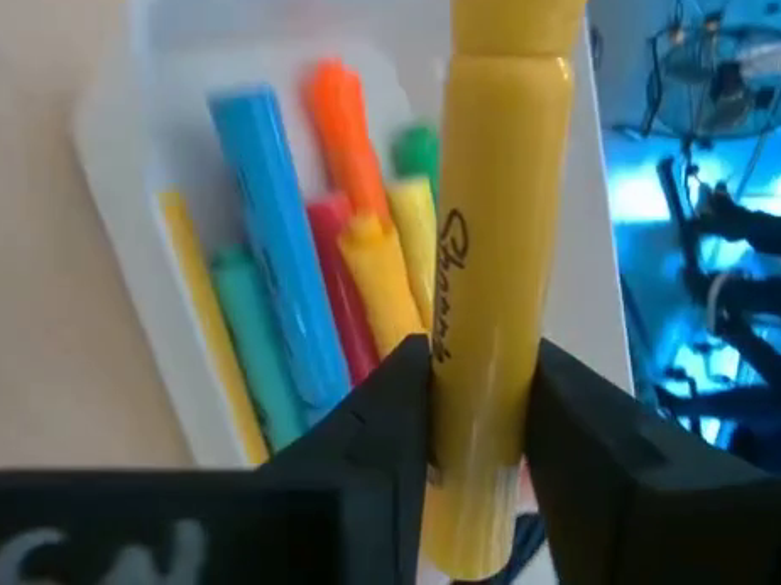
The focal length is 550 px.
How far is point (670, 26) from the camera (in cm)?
221.9
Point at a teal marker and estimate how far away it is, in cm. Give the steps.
Position in the image: (237, 273)
Edge pixels: (236, 353), (280, 340)
Span in pixels = √((280 − 236)² + (353 − 340)²) = 46 px
Actual span ≈ 1.3 cm
Distance = focal length × actual span / span in pixels = 550 × 1.3 / 46 = 15.5 cm
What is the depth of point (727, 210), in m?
2.418
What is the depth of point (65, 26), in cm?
14.4
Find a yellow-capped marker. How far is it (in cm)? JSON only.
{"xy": [372, 254], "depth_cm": 17.4}
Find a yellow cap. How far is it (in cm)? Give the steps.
Position in the image: (518, 12)
Edge pixels: (452, 16), (582, 16)
Span in pixels = 582 − 452 = 130 px
Actual span ≈ 1.7 cm
Distance = focal length × actual span / span in pixels = 550 × 1.7 / 130 = 7.2 cm
